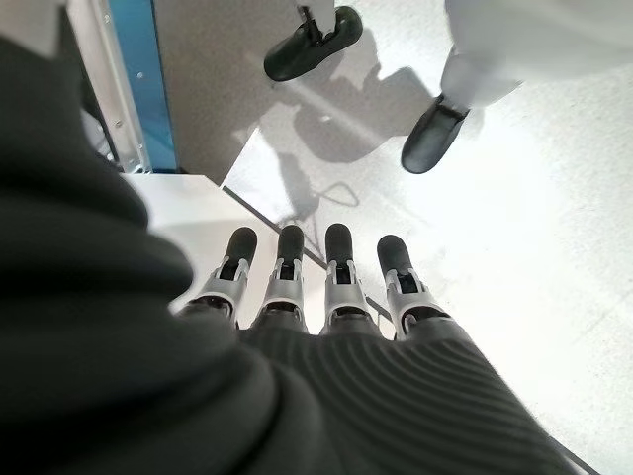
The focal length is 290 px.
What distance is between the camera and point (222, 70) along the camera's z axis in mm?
597

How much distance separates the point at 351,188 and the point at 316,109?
0.162m

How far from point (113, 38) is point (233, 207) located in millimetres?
274

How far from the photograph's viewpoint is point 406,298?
94mm

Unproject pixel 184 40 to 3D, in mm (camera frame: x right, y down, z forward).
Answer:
(-218, -410, 609)

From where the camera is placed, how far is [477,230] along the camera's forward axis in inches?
20.51

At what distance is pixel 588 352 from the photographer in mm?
503

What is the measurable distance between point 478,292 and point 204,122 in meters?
0.632

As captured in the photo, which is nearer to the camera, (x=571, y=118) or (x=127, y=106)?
(x=127, y=106)

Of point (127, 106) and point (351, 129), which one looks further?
point (351, 129)

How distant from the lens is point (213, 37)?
0.590m

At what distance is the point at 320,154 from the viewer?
57.1 cm

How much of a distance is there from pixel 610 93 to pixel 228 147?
2.111ft

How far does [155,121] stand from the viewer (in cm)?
38.1

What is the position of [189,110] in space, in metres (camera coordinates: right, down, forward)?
(-0.215, -0.275, 0.631)

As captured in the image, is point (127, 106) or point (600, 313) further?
point (600, 313)

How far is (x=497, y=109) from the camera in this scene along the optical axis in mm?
479

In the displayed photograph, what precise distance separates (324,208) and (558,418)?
0.580 meters

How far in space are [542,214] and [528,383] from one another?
0.311 m

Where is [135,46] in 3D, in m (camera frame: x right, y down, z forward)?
(-0.155, -0.194, 0.297)

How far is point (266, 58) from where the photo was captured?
551 mm
